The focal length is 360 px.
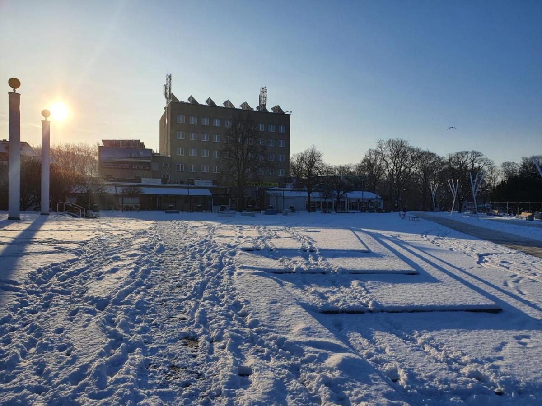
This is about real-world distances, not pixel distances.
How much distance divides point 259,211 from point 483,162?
146 feet

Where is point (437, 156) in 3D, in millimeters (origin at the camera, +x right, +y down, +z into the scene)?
(33041, -9166, 70688)

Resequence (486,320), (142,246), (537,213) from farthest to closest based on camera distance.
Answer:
1. (537,213)
2. (142,246)
3. (486,320)

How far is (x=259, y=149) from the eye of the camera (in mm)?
49438

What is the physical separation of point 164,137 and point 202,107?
414 inches

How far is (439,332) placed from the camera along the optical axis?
18.3ft

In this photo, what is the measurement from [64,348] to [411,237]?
16405 millimetres

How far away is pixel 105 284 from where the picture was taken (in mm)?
7199

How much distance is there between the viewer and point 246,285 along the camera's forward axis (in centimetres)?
760

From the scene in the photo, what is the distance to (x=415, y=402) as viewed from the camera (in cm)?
358

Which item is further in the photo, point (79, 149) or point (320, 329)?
point (79, 149)

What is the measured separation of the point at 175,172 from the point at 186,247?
159 feet

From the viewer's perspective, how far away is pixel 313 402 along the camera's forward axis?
11.4 ft

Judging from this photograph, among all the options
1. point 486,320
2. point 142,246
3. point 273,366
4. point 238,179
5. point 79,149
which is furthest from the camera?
point 79,149

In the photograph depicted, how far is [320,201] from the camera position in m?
57.8

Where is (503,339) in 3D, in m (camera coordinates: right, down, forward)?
(3.53, 2.07, 5.43)

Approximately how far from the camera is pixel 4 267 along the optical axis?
7789 millimetres

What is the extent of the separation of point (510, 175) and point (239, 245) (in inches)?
2856

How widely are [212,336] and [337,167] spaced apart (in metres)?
67.3

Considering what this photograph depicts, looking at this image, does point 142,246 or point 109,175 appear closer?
point 142,246

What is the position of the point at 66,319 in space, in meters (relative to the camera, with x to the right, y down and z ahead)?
(-3.05, 1.74, 5.32)

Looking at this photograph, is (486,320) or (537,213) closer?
(486,320)

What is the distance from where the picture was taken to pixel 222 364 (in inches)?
163
